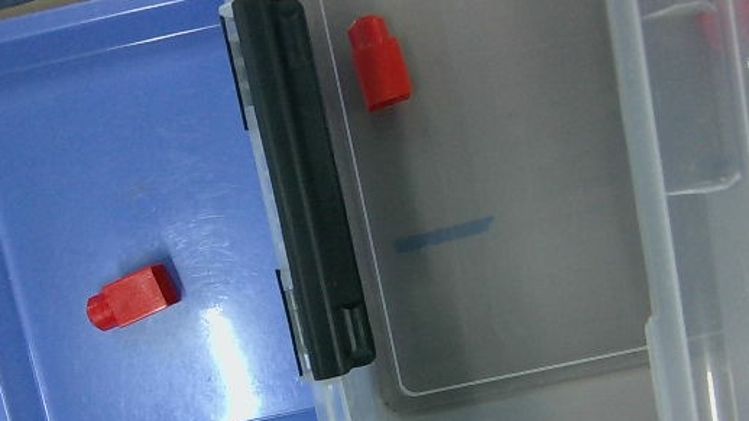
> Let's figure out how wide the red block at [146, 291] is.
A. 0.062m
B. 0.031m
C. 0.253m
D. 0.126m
B
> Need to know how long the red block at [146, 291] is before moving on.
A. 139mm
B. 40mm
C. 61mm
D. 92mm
C
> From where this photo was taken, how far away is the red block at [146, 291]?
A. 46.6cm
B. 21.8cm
A
